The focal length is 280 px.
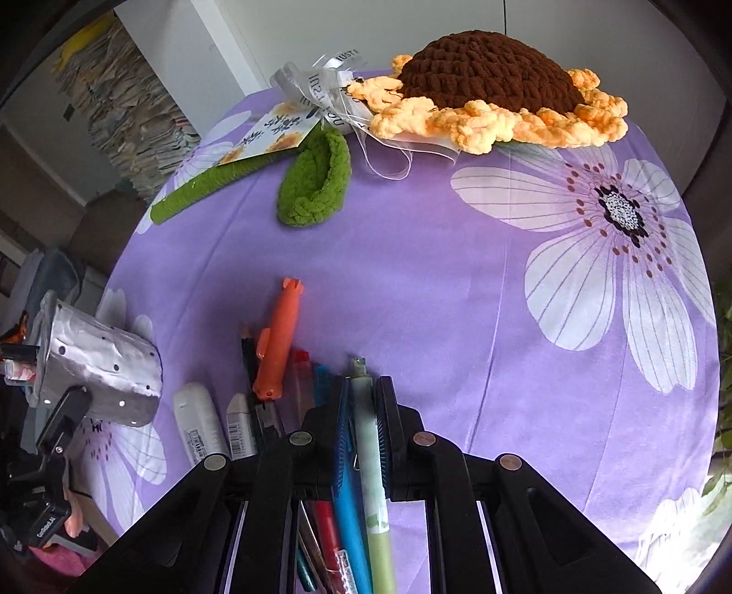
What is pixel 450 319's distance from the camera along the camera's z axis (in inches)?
5.22

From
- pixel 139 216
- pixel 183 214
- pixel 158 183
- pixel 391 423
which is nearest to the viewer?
pixel 391 423

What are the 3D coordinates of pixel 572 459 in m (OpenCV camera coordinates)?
(0.098, 0.070, 0.093)

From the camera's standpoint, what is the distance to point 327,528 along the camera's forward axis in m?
0.100

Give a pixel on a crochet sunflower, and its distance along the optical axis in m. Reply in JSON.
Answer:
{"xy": [493, 91], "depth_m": 0.108}

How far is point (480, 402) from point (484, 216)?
105 millimetres

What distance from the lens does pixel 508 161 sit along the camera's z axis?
0.162 metres

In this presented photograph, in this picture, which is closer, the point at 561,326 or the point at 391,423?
the point at 391,423

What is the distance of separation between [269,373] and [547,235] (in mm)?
173

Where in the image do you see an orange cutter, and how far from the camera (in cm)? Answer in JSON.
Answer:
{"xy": [277, 346], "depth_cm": 13.6}

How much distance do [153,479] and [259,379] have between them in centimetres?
12.9

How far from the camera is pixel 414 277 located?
0.476ft

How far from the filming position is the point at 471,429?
0.112 metres

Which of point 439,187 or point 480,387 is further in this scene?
point 439,187

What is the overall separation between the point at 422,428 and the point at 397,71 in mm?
277

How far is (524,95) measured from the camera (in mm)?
105

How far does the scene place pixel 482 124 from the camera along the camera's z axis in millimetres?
103

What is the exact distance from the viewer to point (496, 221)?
0.483 feet

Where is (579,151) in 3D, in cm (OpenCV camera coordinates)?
(18.0, -13.5, 15.4)

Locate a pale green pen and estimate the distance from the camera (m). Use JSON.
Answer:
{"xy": [368, 438], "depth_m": 0.112}
